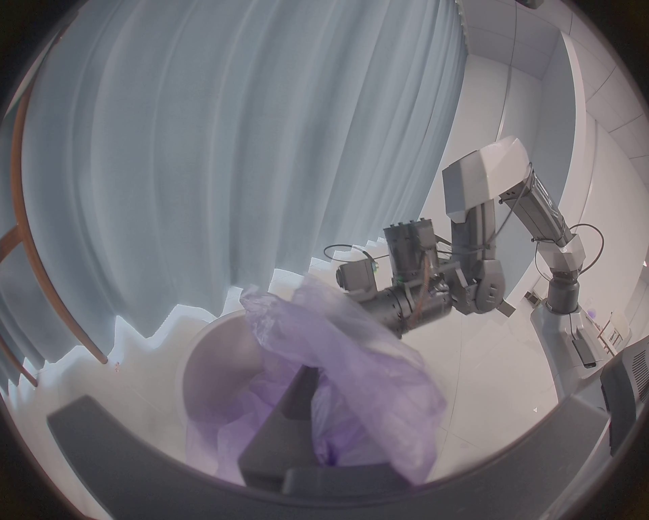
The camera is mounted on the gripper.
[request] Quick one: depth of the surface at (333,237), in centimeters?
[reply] Roughly 81.2 centimeters
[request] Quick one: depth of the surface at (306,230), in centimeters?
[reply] Roughly 62.2 centimeters
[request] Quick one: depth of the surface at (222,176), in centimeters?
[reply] Roughly 34.9 centimeters
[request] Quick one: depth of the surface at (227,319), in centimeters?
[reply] Roughly 23.8 centimeters
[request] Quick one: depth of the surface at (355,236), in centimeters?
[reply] Roughly 99.2 centimeters
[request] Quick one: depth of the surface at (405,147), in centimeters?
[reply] Roughly 89.7 centimeters
